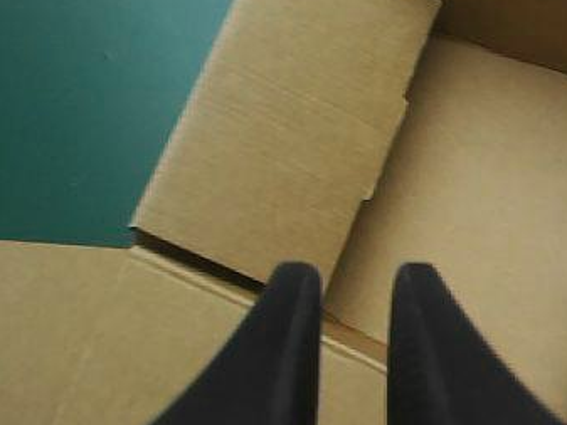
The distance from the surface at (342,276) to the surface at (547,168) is 125 mm.
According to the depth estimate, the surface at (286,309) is 103 mm from the camera.
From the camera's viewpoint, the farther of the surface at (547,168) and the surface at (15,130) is the surface at (15,130).
